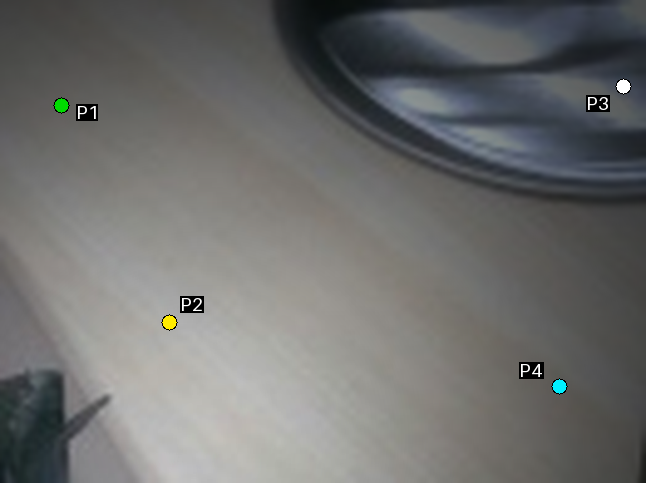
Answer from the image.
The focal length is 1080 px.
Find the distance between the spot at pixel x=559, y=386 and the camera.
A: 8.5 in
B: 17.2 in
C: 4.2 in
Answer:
A
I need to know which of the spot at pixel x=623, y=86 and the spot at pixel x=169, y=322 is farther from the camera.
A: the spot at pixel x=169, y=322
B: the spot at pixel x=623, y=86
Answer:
B
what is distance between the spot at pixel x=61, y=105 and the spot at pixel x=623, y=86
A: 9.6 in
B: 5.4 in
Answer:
B
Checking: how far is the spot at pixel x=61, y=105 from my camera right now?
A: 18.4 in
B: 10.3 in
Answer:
B
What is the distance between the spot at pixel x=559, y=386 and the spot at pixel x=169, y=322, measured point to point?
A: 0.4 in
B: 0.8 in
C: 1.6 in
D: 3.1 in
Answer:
D
